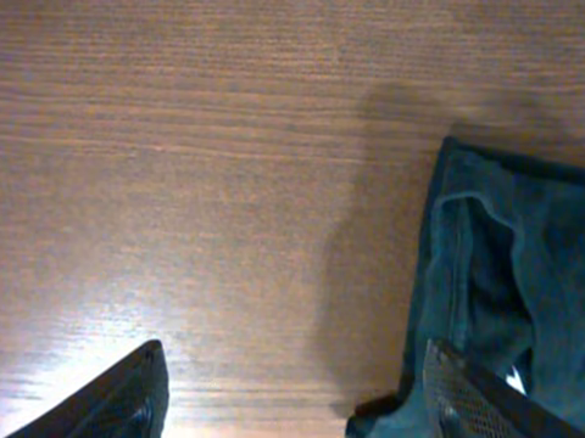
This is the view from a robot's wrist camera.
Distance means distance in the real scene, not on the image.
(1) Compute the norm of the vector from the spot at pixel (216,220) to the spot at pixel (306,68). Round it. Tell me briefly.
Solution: Around 10 centimeters.
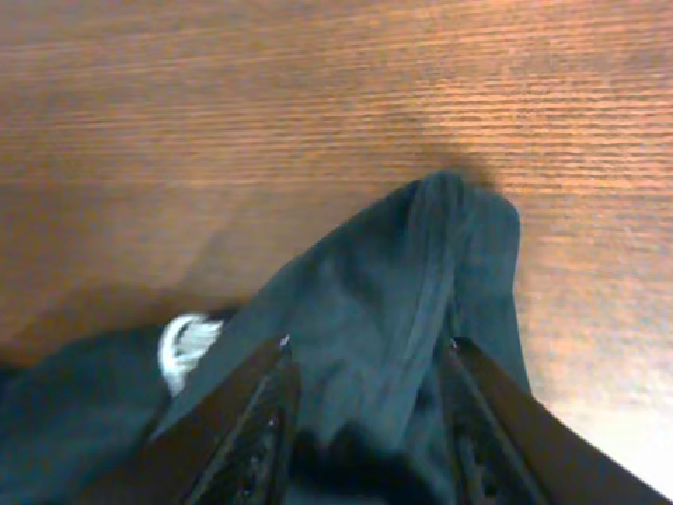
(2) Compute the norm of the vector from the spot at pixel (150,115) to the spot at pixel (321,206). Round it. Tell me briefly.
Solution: Around 8 centimeters.
